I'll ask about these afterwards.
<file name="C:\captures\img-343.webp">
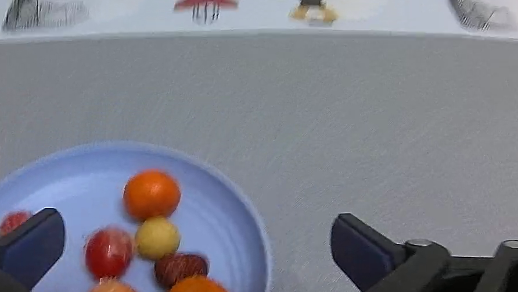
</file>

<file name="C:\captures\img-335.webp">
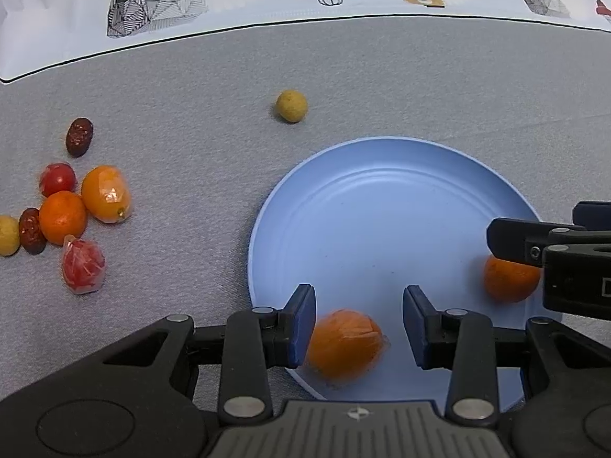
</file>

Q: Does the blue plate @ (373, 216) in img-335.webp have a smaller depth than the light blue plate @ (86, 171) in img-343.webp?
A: Yes
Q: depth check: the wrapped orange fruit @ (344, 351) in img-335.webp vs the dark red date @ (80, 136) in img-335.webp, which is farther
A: The dark red date
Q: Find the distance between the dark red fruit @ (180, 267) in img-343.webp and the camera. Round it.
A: 0.24 meters
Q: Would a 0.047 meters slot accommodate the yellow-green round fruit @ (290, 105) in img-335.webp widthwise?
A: Yes
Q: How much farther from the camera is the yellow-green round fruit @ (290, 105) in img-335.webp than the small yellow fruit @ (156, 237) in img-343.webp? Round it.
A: 0.05 meters
